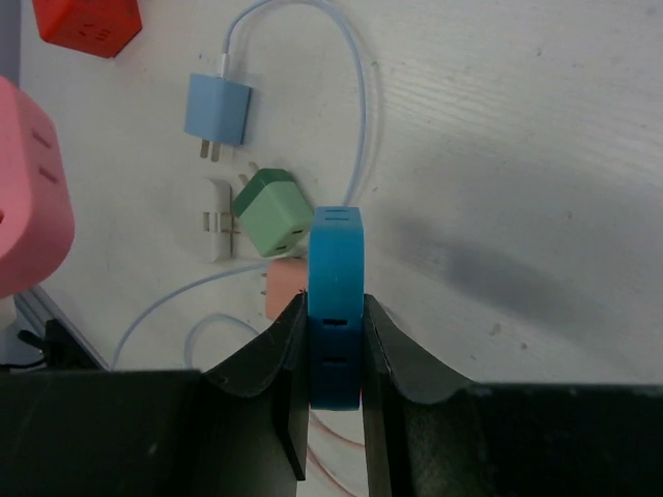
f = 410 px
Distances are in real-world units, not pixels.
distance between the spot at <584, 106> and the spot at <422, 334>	137 millimetres
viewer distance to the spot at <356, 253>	118 millimetres
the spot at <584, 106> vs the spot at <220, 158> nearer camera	the spot at <584, 106>
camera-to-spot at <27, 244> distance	99 millimetres
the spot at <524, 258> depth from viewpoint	195 millimetres
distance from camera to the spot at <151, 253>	382 millimetres
